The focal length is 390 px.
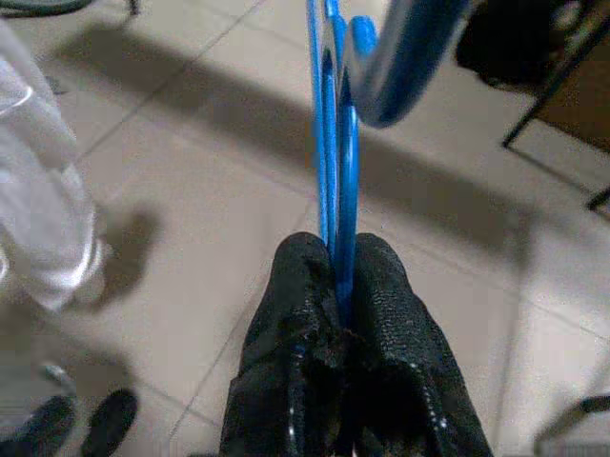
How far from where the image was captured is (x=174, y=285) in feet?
2.64

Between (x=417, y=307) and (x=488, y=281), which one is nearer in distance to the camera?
(x=417, y=307)

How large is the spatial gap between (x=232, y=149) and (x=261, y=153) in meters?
0.08

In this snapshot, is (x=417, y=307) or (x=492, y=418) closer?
(x=417, y=307)

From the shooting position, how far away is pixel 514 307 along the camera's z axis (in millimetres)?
879

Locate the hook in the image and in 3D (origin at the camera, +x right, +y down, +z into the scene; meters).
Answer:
[399,67], at (0.013, -0.021, 0.050)

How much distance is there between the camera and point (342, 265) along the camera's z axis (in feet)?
0.24

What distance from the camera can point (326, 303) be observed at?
65 mm

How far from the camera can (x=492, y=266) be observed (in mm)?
924

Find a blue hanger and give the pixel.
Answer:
(333, 143)

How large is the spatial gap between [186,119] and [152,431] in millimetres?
747

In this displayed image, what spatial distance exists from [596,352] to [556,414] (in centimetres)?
18.6

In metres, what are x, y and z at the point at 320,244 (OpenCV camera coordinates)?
(0.004, 0.004, 0.082)

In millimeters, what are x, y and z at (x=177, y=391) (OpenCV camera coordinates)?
(-228, 301, 705)

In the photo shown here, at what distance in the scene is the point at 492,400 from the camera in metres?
0.77

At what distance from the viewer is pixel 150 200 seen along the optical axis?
90.0cm

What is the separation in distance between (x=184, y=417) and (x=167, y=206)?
0.45m

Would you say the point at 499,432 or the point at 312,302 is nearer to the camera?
the point at 312,302

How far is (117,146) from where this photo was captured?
0.97 m
